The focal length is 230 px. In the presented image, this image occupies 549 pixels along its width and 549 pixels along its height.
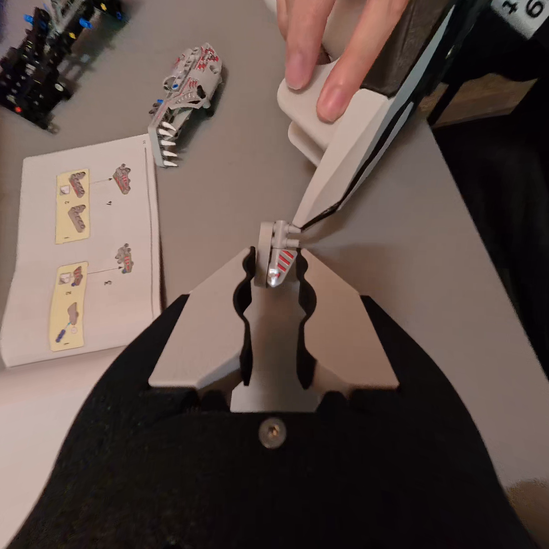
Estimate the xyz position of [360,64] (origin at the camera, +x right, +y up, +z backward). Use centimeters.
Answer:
(3.6, 8.9, -9.7)

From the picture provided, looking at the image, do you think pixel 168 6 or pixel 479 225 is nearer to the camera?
pixel 479 225

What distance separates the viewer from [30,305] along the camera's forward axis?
0.617 ft

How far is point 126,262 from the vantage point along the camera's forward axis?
0.631 feet

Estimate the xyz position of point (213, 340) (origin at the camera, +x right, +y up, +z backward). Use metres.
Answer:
(-0.020, -0.022, -0.076)

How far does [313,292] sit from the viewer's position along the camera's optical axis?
3.85 inches

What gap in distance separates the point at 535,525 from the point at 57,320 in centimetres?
35.2

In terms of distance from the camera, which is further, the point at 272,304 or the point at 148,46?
the point at 148,46

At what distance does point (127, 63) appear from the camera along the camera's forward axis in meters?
0.241

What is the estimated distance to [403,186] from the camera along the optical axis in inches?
7.57

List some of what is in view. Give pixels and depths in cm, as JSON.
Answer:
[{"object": "dark build", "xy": [38, 65], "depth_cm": 21.5}, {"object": "small pin connector", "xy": [283, 234], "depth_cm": 13.4}, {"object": "half-built toothed model", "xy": [190, 95], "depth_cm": 20.0}, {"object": "desk", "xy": [386, 267], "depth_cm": 17.9}]

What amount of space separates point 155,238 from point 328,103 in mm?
162

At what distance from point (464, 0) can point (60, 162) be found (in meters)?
0.309

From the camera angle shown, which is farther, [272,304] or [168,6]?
[168,6]

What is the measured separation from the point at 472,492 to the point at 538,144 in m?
0.245

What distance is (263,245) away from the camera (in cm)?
13.7

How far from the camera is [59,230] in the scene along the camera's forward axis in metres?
0.205

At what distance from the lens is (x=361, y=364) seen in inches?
2.69
